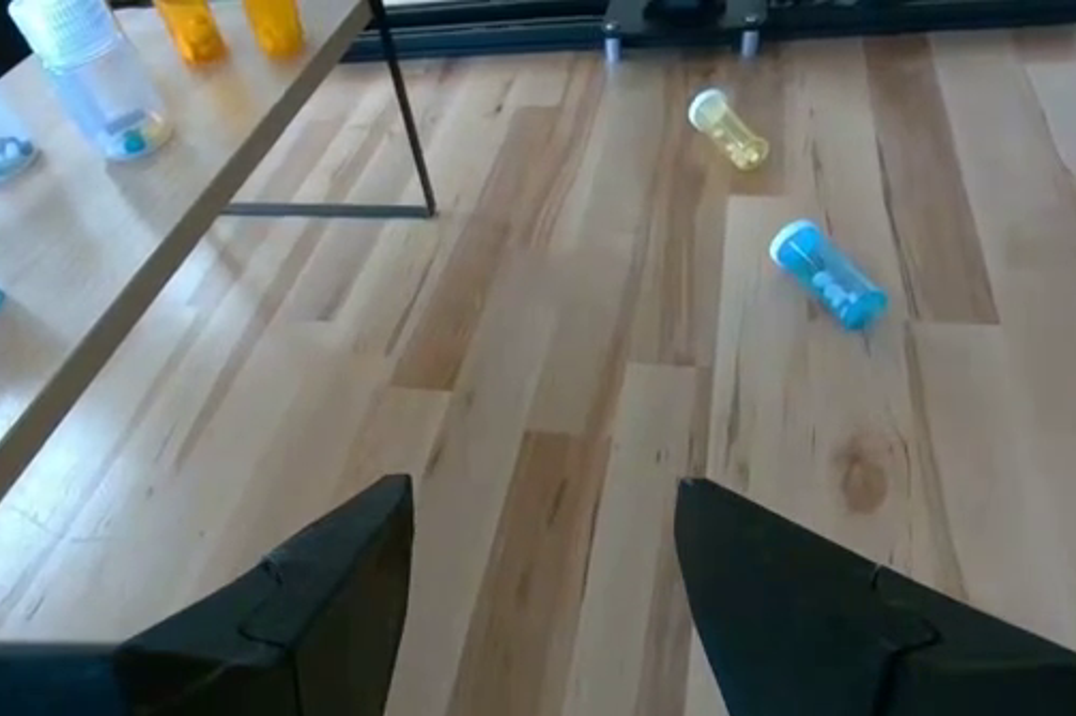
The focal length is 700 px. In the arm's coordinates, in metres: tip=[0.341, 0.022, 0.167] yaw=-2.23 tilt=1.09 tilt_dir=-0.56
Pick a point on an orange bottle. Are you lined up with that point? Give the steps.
Orange bottle: at (197, 43)
Where the gripper would land if lowered vertically: below the image
Error right in the image ≈ -0.163 m
Error up in the image ≈ 0.295 m
Image right, in the arm's axes = (cos(yaw), sin(yaw)) = (cos(-2.23), sin(-2.23)) = (-0.612, -0.790)
Image up, in the arm's axes = (-sin(yaw), cos(yaw)) = (0.790, -0.612)
Move = error right × image right + error up × image up = -0.163 × (-0.612, -0.790) + 0.295 × (0.790, -0.612) = (0.333, -0.052) m
Goal = tip + move = (0.341, 0.022) + (0.333, -0.052) = (0.674, -0.030) m
Length of the move = √(0.333² + (-0.052)²) = 0.337 m
Lined up (within 0.02 m)? 0.337 ≥ 0.02, so no
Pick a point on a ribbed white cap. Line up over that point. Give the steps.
Ribbed white cap: at (73, 45)
Where the gripper would land if lowered vertically: below the image
Error right in the image ≈ -0.178 m
Error up in the image ≈ 0.224 m
Image right, in the arm's axes = (cos(yaw), sin(yaw)) = (cos(-2.23), sin(-2.23)) = (-0.612, -0.790)
Image up, in the arm's axes = (-sin(yaw), cos(yaw)) = (0.790, -0.612)
Move = error right × image right + error up × image up = -0.178 × (-0.612, -0.790) + 0.224 × (0.790, -0.612) = (0.286, 0.004) m
Goal = tip + move = (0.341, 0.022) + (0.286, 0.004) = (0.627, 0.026) m
Length of the move = √(0.286² + 0.004²) = 0.286 m
Already lined up (within 0.02 m)? 0.286 ≥ 0.02, so no
